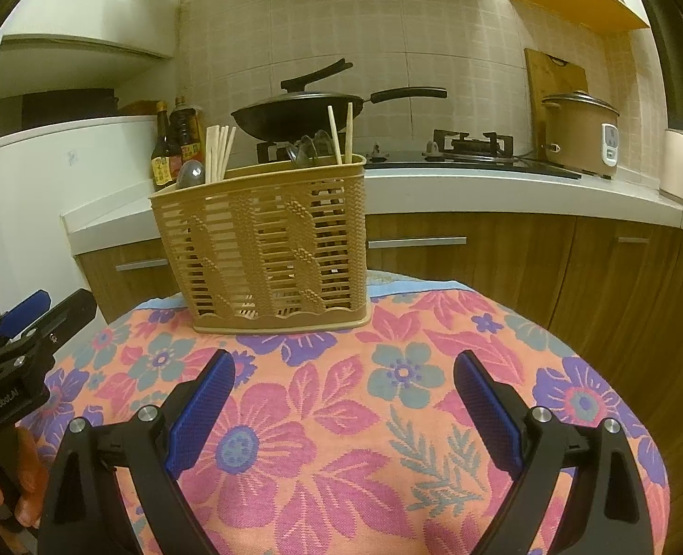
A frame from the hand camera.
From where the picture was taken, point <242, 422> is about 0.175 m away.
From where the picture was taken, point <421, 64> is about 0.718 m away.
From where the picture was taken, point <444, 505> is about 0.113 m away.
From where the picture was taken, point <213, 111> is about 0.810 m away.
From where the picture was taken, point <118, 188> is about 0.560 m away.
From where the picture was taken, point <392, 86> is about 0.765 m away.
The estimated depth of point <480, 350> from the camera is 0.216 m.
